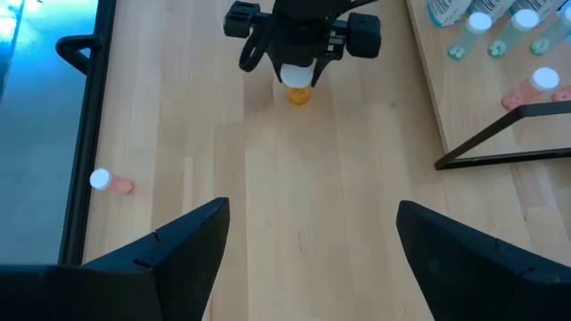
<question>If the arm swaps the places of the white cap @ (544, 79) and the orange-bodied bottle @ (296, 75), which way does the white cap @ (544, 79) travel in the image, right or left?
A: right
B: left</question>
<answer>B: left</answer>
<question>Panning a tight window horizontally from the orange-bodied bottle @ (296, 75) toward the white cap @ (544, 79): is that a pan to the left or right?
A: right
B: left</question>
<answer>A: right</answer>
